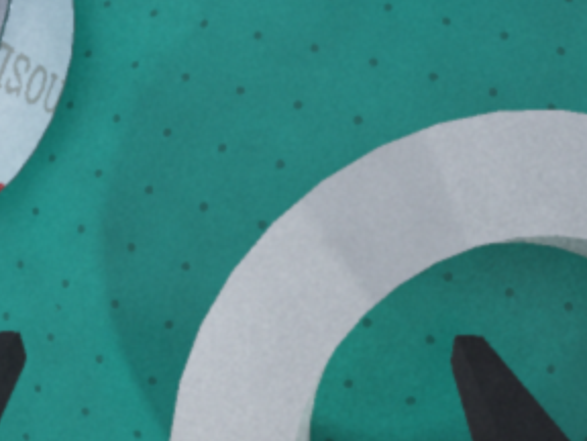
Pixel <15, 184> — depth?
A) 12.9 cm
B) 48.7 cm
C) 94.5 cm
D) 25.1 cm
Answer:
A
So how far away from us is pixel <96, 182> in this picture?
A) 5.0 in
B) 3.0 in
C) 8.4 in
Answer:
A
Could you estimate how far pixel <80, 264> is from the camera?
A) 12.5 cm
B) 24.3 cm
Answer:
A
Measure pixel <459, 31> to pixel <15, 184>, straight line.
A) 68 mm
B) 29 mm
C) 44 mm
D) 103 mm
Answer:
D
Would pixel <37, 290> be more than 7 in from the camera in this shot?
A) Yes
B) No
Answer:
B
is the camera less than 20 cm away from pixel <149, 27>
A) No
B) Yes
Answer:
B
